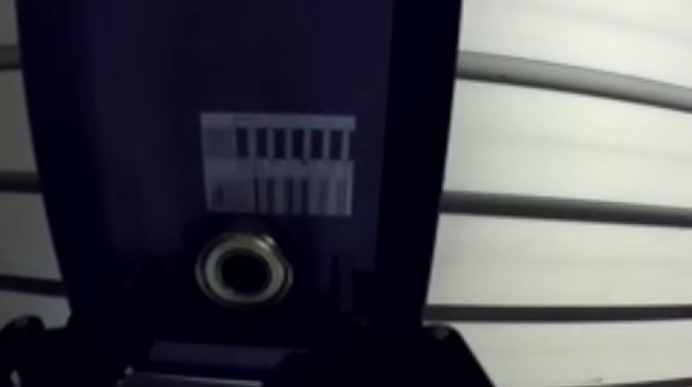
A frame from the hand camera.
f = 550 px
Depth to pixel (478, 243), please. [millimetres] No need to be exact. around 201 mm
Range to pixel (118, 213)? [millimetres] No need to be exact. around 185 mm
Which is at a greater distance from the camera, pixel (60, 53) or pixel (562, 200)? pixel (562, 200)
How far back from the lens is pixel (169, 187)? [millimetres] No need to be exact. around 181 mm
Estimate depth: pixel (627, 87). [millimetres] No need to be exact. around 181 mm
Camera-to-pixel (461, 176) range? [millimetres] No need to be exact. around 188 mm
